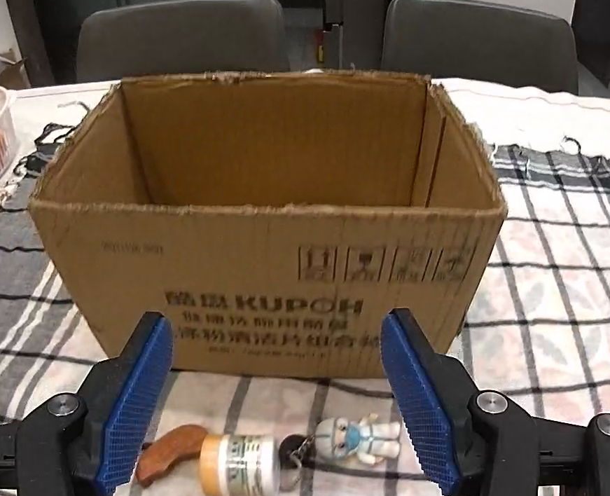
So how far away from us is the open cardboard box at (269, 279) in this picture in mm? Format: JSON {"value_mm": 204}
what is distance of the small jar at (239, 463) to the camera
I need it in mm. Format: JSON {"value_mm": 209}
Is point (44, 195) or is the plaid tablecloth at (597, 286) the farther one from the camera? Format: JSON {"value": "plaid tablecloth at (597, 286)"}
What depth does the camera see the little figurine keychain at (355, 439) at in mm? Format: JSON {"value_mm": 234}
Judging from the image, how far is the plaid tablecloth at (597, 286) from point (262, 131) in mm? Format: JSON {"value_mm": 326}
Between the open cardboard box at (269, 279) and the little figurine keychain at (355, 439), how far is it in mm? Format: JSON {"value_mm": 112}
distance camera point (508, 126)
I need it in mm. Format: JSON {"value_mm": 520}
